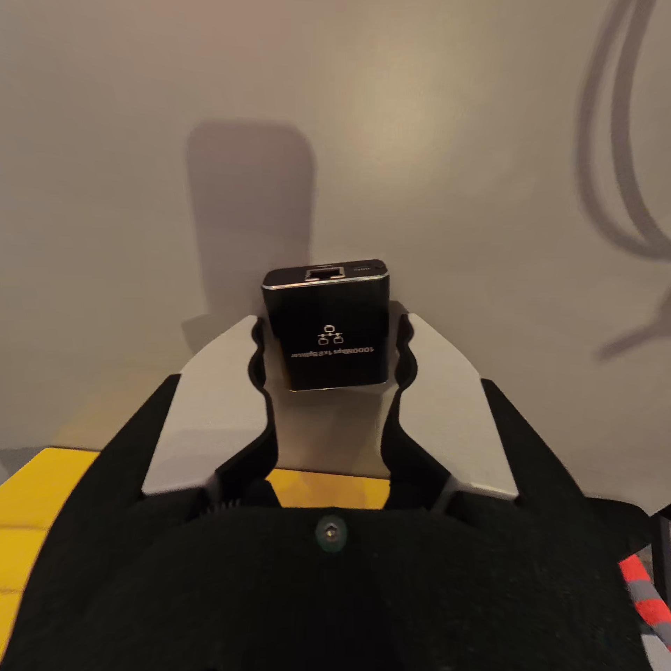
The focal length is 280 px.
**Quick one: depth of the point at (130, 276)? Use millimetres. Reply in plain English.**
The point at (130, 276) lies at roughly 130 millimetres from the camera.

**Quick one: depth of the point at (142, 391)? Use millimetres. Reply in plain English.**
The camera sees the point at (142, 391) at a depth of 167 millimetres.

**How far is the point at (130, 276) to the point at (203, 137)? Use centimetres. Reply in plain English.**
The 3D distance between the point at (130, 276) and the point at (203, 137) comes to 7 centimetres.

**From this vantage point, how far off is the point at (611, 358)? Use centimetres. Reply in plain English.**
The camera sees the point at (611, 358) at a depth of 16 centimetres.

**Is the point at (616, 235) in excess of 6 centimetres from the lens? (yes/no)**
yes

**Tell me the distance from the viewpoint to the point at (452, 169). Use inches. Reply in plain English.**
The point at (452, 169) appears at a camera distance of 4 inches.

